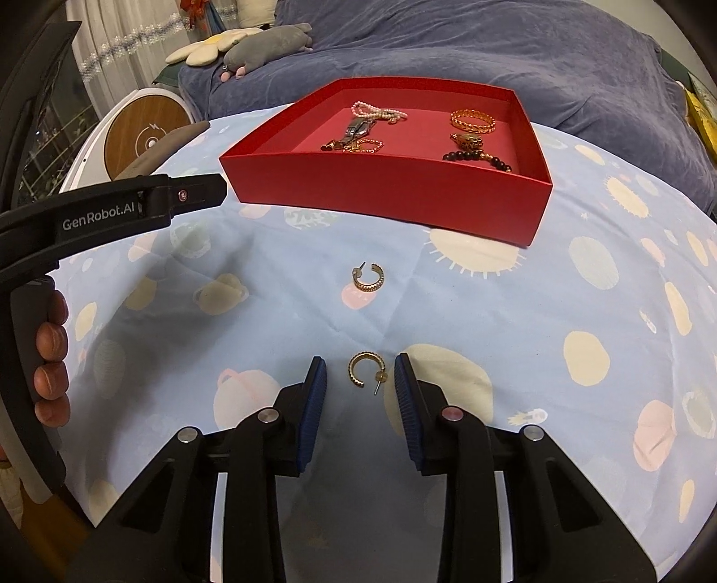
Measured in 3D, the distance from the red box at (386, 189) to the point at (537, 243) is 11.0 cm.
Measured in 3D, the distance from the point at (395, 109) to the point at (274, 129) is 17.7 cm.
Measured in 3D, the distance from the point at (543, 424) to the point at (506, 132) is 30.2 cm.
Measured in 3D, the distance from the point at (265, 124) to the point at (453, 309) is 23.6 cm.
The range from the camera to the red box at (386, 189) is 16.3 cm.
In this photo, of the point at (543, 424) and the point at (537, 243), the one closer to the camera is the point at (543, 424).
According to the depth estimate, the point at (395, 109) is 31.3 cm from the camera.
